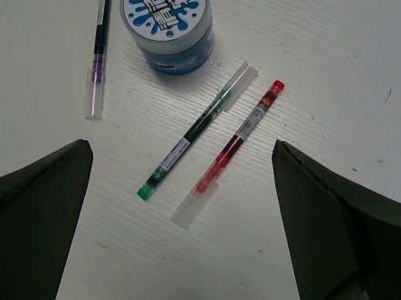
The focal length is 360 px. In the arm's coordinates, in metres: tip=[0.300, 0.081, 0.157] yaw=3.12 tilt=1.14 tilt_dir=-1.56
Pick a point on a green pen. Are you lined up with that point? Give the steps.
Green pen: at (196, 130)
Going straight down, the gripper lands at: (201, 174)
Error right in the picture ≈ -0.005 m
Error up in the picture ≈ 0.036 m
Picture right, in the arm's axes = (cos(yaw), sin(yaw)) = (cos(3.12), sin(3.12)) = (-1.000, 0.022)
Picture up, in the arm's axes = (-sin(yaw), cos(yaw)) = (-0.022, -1.000)
Move = error right * picture right + error up * picture up = -0.005 * (-1.000, 0.022) + 0.036 * (-0.022, -1.000) = (0.004, -0.036) m
Target = tip + move = (0.300, 0.081) + (0.004, -0.036) = (0.304, 0.045) m
Length of the move = sqrt(0.004^2 + (-0.036)^2) = 0.036 m
Lined up (within 0.02 m)? 0.036 >= 0.02, so no
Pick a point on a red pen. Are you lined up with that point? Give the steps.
Red pen: at (234, 150)
Going straight down, the gripper lands at: (201, 174)
Error right in the picture ≈ 0.027 m
Error up in the picture ≈ 0.020 m
Picture right, in the arm's axes = (cos(yaw), sin(yaw)) = (cos(3.12), sin(3.12)) = (-1.000, 0.022)
Picture up, in the arm's axes = (-sin(yaw), cos(yaw)) = (-0.022, -1.000)
Move = error right * picture right + error up * picture up = 0.027 * (-1.000, 0.022) + 0.020 * (-0.022, -1.000) = (-0.027, -0.019) m
Target = tip + move = (0.300, 0.081) + (-0.027, -0.019) = (0.273, 0.062) m
Length of the move = sqrt((-0.027)^2 + (-0.019)^2) = 0.033 m
Lined up (within 0.02 m)? 0.033 >= 0.02, so no
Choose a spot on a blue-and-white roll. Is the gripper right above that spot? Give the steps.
Blue-and-white roll: at (167, 17)
Going straight down, the gripper lands at: (201, 174)
Error right in the picture ≈ -0.020 m
Error up in the picture ≈ 0.102 m
Picture right, in the arm's axes = (cos(yaw), sin(yaw)) = (cos(3.12), sin(3.12)) = (-1.000, 0.022)
Picture up, in the arm's axes = (-sin(yaw), cos(yaw)) = (-0.022, -1.000)
Move = error right * picture right + error up * picture up = -0.020 * (-1.000, 0.022) + 0.102 * (-0.022, -1.000) = (0.018, -0.102) m
Target = tip + move = (0.300, 0.081) + (0.018, -0.102) = (0.318, -0.021) m
Length of the move = sqrt(0.018^2 + (-0.102)^2) = 0.104 m
Lined up (within 0.02 m)? 0.104 >= 0.02, so no
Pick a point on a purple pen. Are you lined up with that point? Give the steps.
Purple pen: at (98, 42)
Going straight down, the gripper lands at: (201, 174)
Error right in the picture ≈ -0.092 m
Error up in the picture ≈ 0.114 m
Picture right, in the arm's axes = (cos(yaw), sin(yaw)) = (cos(3.12), sin(3.12)) = (-1.000, 0.022)
Picture up, in the arm's axes = (-sin(yaw), cos(yaw)) = (-0.022, -1.000)
Move = error right * picture right + error up * picture up = -0.092 * (-1.000, 0.022) + 0.114 * (-0.022, -1.000) = (0.089, -0.116) m
Target = tip + move = (0.300, 0.081) + (0.089, -0.116) = (0.389, -0.035) m
Length of the move = sqrt(0.089^2 + (-0.116)^2) = 0.146 m
Lined up (within 0.02 m)? 0.146 >= 0.02, so no
